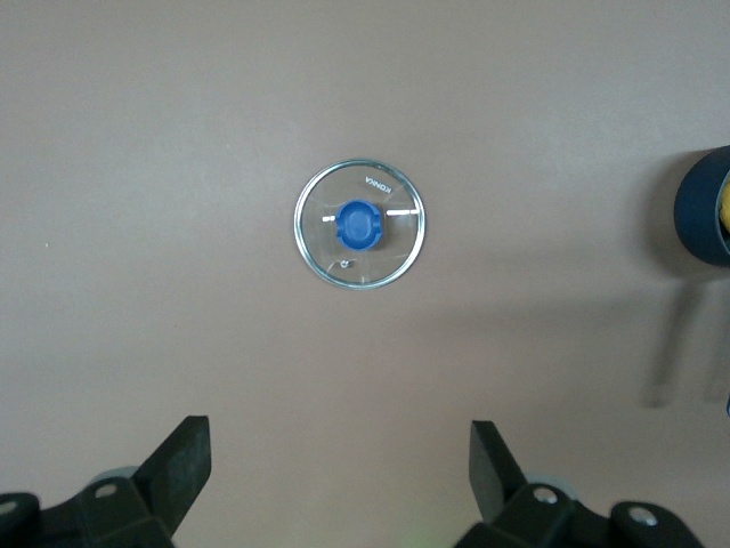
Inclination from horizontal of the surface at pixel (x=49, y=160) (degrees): 0
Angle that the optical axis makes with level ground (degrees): 82
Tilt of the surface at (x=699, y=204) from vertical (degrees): 5
